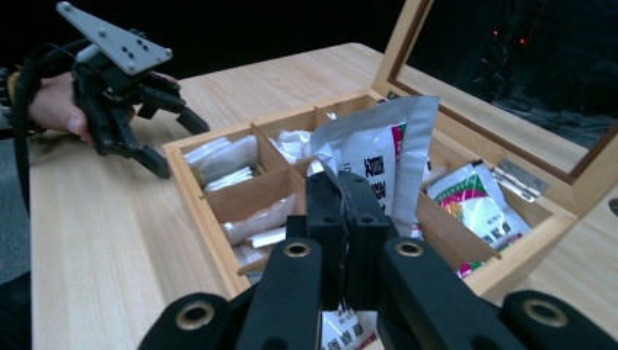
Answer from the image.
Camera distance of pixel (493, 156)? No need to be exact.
26 centimeters
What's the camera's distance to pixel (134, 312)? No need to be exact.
23 centimeters
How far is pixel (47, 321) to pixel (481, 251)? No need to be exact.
31 centimeters
